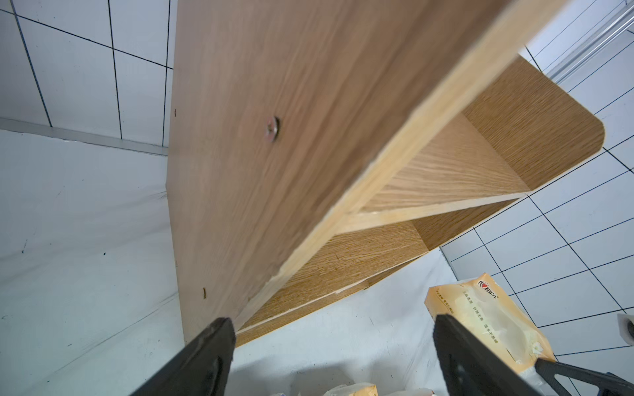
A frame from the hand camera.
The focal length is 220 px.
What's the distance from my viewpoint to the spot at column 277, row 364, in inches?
~12.1 in
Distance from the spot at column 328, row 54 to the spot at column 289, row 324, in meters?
~0.365 m
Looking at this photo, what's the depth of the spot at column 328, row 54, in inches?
~2.3 in
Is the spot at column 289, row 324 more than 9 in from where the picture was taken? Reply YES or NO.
YES
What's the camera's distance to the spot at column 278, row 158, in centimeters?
~7.8 cm
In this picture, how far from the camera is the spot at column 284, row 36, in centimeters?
~7.3 cm
